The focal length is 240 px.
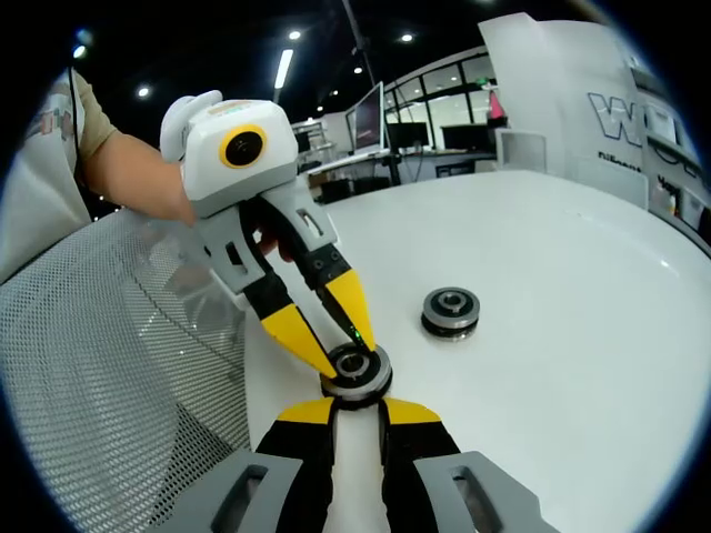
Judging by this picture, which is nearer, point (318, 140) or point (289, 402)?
point (289, 402)

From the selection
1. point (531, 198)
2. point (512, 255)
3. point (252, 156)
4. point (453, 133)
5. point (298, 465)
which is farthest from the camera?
point (453, 133)

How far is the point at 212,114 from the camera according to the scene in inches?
3.52

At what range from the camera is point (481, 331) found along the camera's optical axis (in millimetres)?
152

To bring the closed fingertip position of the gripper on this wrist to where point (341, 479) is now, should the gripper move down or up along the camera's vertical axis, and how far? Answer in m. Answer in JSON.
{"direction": "down", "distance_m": 0.037}

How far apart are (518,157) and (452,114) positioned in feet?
7.719

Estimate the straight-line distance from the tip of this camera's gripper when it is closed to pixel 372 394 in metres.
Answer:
0.010

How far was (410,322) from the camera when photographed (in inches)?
6.97

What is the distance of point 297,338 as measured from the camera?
12.0 centimetres

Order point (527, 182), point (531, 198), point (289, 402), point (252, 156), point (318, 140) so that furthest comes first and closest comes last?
point (318, 140), point (527, 182), point (531, 198), point (289, 402), point (252, 156)

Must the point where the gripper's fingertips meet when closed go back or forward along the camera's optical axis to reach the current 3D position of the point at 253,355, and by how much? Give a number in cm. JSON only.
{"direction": "forward", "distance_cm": 4.9}

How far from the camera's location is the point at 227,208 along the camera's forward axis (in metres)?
0.133

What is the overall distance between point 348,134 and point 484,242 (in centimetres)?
481.6

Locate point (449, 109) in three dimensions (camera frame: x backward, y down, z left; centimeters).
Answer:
(-277.6, -274.1, -144.3)

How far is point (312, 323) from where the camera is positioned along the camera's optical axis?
19.8 centimetres

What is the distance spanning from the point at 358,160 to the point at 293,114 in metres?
4.609

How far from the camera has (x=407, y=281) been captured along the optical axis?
225mm

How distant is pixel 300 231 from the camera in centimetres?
14.1

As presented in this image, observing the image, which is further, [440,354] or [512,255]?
[512,255]

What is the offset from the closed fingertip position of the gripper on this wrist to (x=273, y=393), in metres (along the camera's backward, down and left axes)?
(-0.015, 0.015, 0.062)

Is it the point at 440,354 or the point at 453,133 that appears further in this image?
the point at 453,133

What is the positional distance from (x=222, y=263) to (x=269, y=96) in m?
4.397

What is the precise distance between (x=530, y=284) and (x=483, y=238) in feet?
0.370

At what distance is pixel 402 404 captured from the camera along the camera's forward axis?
0.095 metres

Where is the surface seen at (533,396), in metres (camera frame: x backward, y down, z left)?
(-0.097, 0.068, -0.104)

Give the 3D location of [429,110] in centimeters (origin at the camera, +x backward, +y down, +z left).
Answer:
(-306.4, -290.4, -120.0)

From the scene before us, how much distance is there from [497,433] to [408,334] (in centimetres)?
9.6
